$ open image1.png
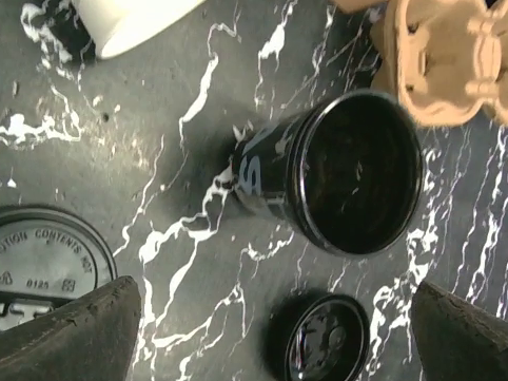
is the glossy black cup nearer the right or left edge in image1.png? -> right
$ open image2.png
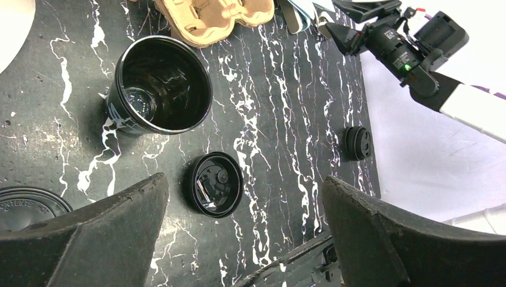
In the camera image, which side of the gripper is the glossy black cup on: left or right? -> left
